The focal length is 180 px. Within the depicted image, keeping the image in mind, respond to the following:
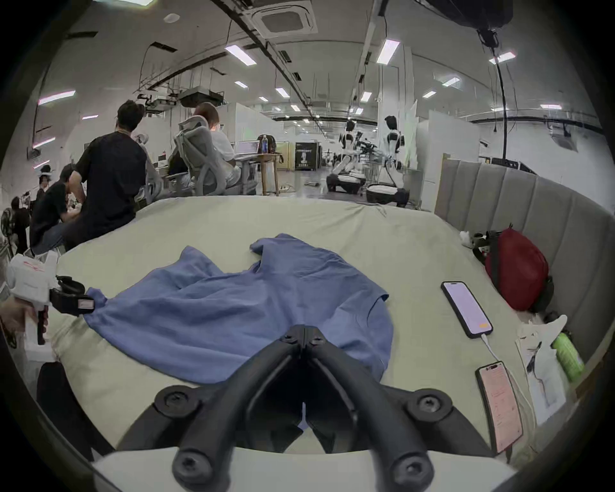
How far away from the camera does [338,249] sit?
1.600 feet

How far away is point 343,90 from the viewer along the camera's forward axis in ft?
17.645

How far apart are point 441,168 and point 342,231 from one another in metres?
0.793

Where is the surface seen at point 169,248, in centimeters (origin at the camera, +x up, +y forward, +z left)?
(-0.7, 44.9, 41.8)

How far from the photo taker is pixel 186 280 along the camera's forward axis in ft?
1.049

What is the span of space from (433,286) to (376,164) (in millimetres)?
3584

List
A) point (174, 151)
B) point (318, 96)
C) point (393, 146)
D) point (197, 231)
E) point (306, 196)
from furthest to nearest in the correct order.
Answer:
point (318, 96) → point (306, 196) → point (393, 146) → point (174, 151) → point (197, 231)

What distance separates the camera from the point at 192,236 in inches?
20.58

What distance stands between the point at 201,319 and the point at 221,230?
39.5 centimetres

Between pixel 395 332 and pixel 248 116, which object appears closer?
pixel 395 332

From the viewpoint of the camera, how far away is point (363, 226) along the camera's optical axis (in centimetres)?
65.4

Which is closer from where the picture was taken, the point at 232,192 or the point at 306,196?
the point at 232,192

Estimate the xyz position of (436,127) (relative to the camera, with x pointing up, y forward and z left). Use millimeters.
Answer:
(1836, 1966, -1999)

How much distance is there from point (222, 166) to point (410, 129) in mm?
3468

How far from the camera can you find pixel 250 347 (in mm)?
218

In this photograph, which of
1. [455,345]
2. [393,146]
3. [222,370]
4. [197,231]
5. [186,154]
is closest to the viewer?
[222,370]

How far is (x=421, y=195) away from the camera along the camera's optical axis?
8.420 feet

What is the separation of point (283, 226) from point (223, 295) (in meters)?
0.360

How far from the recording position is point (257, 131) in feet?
21.106

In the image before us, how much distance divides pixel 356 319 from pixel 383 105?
6.346 m

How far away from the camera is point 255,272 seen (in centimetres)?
37.2

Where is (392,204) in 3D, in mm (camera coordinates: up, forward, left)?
(664, 2659, -1346)
